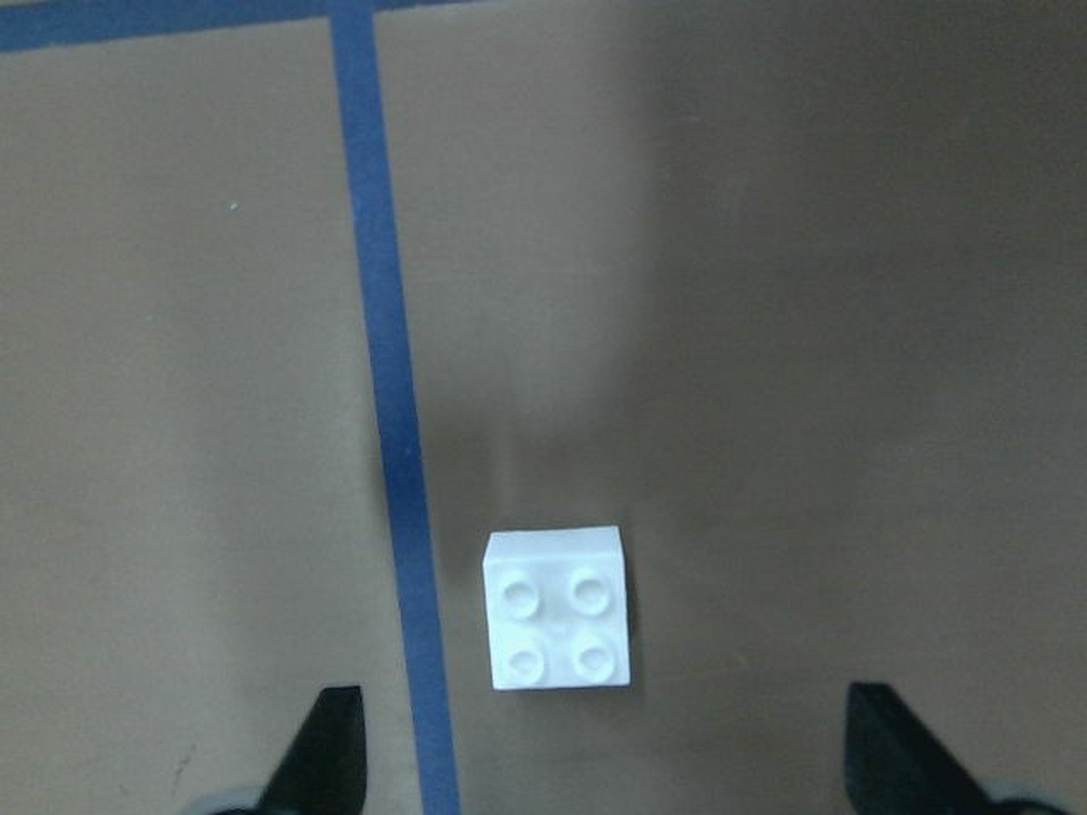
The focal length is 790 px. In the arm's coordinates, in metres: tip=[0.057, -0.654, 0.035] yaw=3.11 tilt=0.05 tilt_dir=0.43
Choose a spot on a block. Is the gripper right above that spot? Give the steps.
Block: pixel (552, 581)
Spot straight below the gripper: (606, 653)
Error right in the image: about -0.011 m
Error up in the image: about 0.016 m
Image right, in the arm's axes = (cos(yaw), sin(yaw)) = (cos(3.11), sin(3.11)) = (-1.000, 0.032)
Image up, in the arm's axes = (-sin(yaw), cos(yaw)) = (-0.032, -1.000)
Move = error right * image right + error up * image up = -0.011 * (-1.000, 0.032) + 0.016 * (-0.032, -1.000) = (0.010, -0.016) m
Goal = tip + move = (0.057, -0.654) + (0.010, -0.016) = (0.067, -0.670) m
Distance to move = sqrt(0.010^2 + (-0.016)^2) = 0.019 m
Lined up (within 0.02 m)? 0.019 < 0.02, so yes
